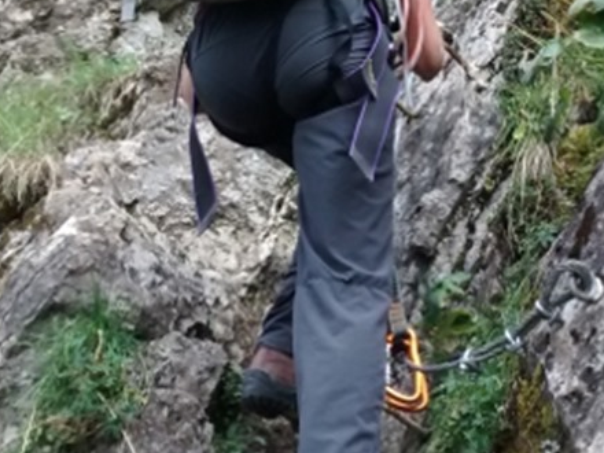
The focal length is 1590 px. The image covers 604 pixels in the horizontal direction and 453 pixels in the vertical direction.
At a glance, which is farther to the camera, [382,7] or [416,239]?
[416,239]

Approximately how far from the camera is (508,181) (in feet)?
15.2

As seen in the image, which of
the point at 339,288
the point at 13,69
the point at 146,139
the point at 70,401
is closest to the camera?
the point at 339,288

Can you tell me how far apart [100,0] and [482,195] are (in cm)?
277

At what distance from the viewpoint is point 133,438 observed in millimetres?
4551

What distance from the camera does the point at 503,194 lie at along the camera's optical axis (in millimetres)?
4657

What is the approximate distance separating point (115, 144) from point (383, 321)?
2267 millimetres

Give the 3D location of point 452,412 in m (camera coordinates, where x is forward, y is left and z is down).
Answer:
(4.14, -0.39, 0.48)

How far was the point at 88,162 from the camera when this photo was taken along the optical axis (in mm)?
5611

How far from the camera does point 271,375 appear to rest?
4295 millimetres

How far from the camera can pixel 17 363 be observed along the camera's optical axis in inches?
190

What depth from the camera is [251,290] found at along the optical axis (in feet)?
17.0

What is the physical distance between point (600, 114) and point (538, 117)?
0.67 ft

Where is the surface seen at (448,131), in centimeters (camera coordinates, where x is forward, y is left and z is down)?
(510, -47, -31)

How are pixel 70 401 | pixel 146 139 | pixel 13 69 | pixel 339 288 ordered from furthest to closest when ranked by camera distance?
pixel 13 69 → pixel 146 139 → pixel 70 401 → pixel 339 288

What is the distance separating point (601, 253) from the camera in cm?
404

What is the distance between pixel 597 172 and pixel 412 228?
76 cm

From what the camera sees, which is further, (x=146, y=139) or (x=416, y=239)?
(x=146, y=139)

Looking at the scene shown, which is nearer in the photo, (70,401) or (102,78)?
(70,401)

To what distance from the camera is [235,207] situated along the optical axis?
18.1 ft

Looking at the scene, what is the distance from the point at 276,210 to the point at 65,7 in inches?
77.5

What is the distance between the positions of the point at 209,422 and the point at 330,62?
1328 millimetres

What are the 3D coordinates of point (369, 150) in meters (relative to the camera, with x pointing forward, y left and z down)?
(3.86, -0.17, -0.19)
